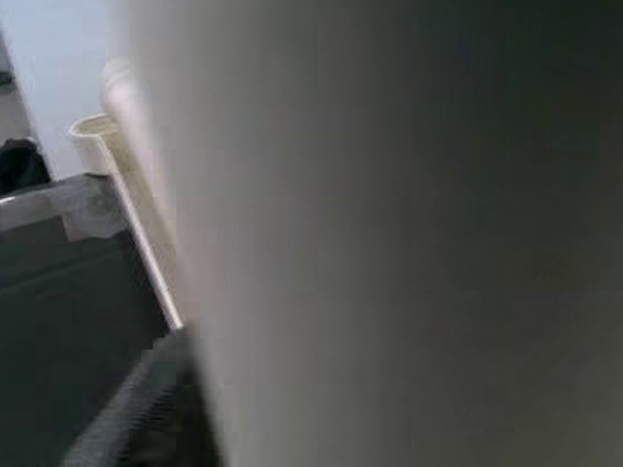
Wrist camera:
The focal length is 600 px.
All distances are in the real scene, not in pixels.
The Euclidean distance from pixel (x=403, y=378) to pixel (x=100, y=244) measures 17.7 inches.
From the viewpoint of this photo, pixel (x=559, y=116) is 1.8 inches away.
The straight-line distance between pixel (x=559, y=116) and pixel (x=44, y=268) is 17.9 inches.
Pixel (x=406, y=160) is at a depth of 1.9 inches.
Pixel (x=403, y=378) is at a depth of 2.2 inches.
